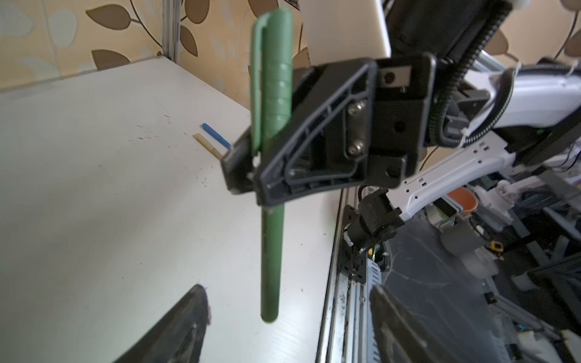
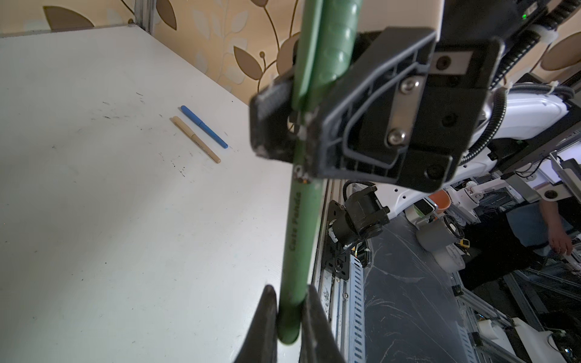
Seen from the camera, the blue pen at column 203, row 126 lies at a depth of 48.0 centimetres.
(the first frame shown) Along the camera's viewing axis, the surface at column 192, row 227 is 36.8 centimetres out.
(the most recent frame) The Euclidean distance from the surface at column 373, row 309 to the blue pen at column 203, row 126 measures 54.1 centimetres.
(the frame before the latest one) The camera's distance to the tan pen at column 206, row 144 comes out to 49.7 centimetres.
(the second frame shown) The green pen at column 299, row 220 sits 7.1 centimetres from the camera.
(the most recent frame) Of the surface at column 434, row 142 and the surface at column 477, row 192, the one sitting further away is the surface at column 477, row 192.
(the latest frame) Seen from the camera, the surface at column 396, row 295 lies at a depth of 49.6 centimetres.
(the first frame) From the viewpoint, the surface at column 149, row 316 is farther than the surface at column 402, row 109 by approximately 16.3 centimetres.
